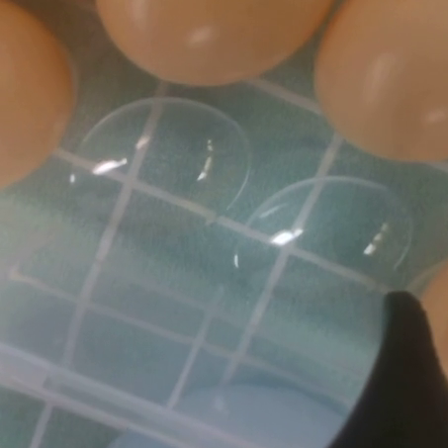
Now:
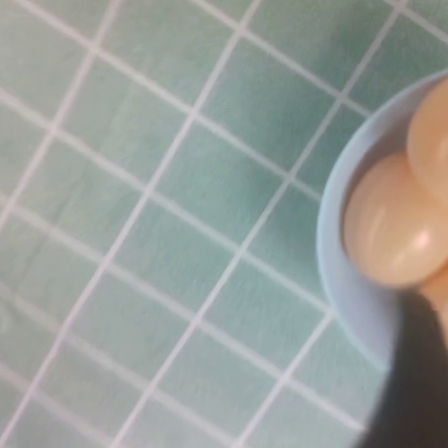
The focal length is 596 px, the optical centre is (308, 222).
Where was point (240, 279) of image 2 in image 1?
out of view
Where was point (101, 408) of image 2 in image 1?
out of view
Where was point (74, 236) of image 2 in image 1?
out of view
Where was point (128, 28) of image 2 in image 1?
out of view
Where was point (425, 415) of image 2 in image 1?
on the gripper
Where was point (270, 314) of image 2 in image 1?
out of view
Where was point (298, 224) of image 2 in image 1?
out of view
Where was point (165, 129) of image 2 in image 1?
out of view
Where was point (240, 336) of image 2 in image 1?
out of view
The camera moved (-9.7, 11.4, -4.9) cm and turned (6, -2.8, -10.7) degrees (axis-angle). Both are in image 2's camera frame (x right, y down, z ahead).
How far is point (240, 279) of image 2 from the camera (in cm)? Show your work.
Same point in image 1: out of view, so can't triangulate
Depth ≈ 26.2 cm
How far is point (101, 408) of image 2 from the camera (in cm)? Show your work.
Same point in image 1: out of view, so can't triangulate
Depth ≈ 28.6 cm
